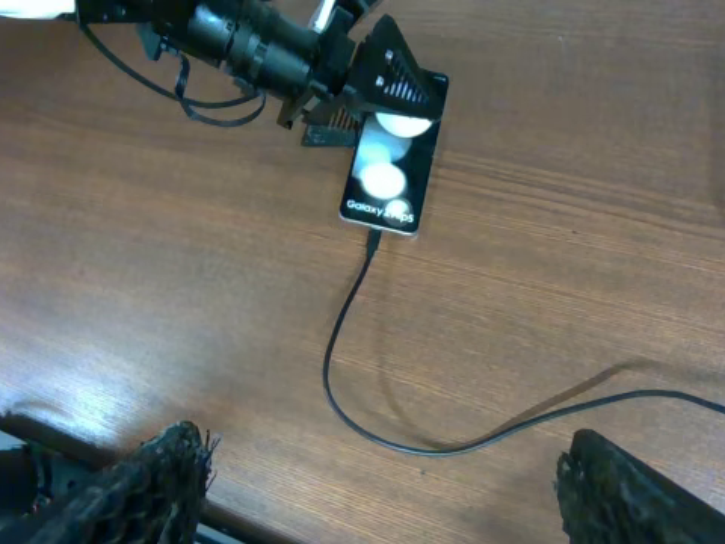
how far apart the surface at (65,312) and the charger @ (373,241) About 33.4 centimetres.
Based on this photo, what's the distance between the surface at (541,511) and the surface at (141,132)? About 54.9 centimetres.
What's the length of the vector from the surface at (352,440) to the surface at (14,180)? About 51.5 centimetres.
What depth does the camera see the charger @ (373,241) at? About 44.0 centimetres.
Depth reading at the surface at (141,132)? About 56.6 centimetres.
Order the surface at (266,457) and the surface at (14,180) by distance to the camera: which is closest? The surface at (266,457).
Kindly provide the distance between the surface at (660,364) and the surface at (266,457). About 31.8 centimetres.
